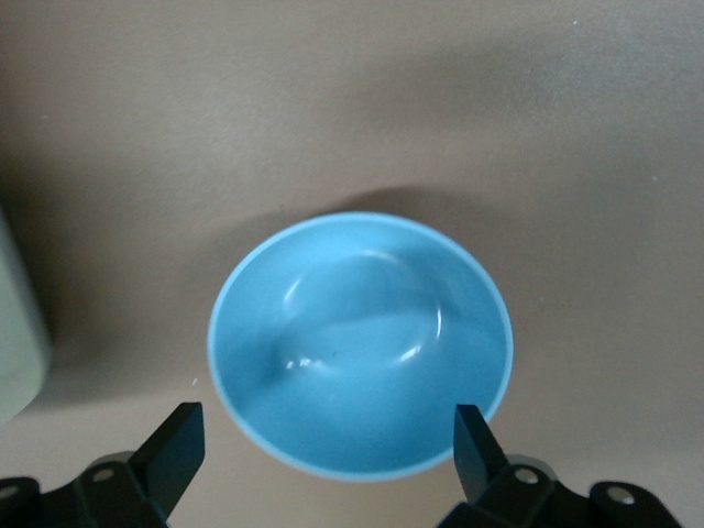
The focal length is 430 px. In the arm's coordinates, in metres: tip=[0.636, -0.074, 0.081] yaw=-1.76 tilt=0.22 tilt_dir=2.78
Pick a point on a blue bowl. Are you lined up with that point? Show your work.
Blue bowl: at (358, 325)
Spot straight below the gripper: (340, 344)
Offset right in the image ≈ 0.010 m
Offset up in the image ≈ 0.012 m
Image right, in the arm's axes = (cos(yaw), sin(yaw)) = (cos(-1.76), sin(-1.76)) = (-0.188, -0.982)
Image up, in the arm's axes = (-sin(yaw), cos(yaw)) = (0.982, -0.188)
Move = offset right · image right + offset up · image up = 0.010 · (-0.188, -0.982) + 0.012 · (0.982, -0.188) = (0.010, -0.012) m
New position = tip + move = (0.636, -0.074) + (0.010, -0.012) = (0.646, -0.086) m
Distance to move = √(0.010² + (-0.012)²) = 0.016 m
Lined up (within 0.02 m)? 0.016 < 0.02, so yes
